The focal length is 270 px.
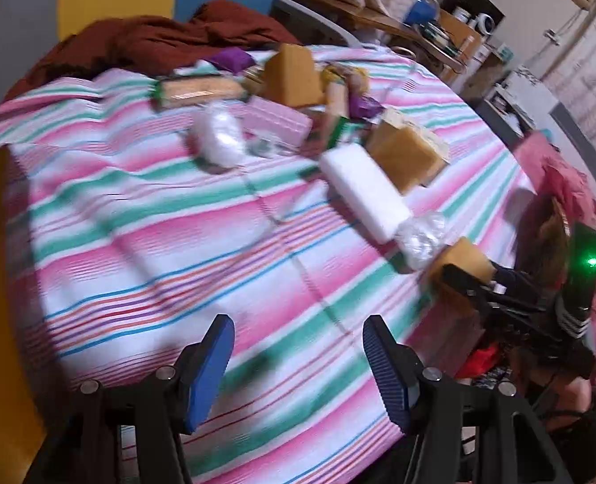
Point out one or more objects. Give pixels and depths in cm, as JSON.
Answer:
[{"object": "maroon cloth", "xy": [162, 39], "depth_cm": 25.9}]

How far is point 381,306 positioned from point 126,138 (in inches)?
11.24

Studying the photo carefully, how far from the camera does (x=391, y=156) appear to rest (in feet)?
0.86

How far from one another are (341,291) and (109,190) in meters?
0.20

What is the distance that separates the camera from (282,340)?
0.577 ft

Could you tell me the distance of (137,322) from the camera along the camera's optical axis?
0.504 ft

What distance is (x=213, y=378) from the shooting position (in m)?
0.08

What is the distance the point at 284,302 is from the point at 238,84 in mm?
261

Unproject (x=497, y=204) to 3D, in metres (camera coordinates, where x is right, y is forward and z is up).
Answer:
(0.343, 0.375, 0.066)

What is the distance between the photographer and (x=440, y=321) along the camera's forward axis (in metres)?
0.22

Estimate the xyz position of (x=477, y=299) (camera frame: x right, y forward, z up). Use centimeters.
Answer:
(14.7, 18.5, -4.7)

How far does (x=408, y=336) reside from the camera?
20.6 cm

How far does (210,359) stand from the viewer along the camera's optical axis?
8.5 cm

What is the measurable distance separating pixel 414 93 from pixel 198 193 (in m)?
0.52

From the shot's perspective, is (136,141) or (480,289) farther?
(136,141)

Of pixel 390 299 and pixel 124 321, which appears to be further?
pixel 390 299

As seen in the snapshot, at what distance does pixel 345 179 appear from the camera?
0.24 meters

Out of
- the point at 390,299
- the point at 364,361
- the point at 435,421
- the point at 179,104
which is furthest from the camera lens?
the point at 179,104
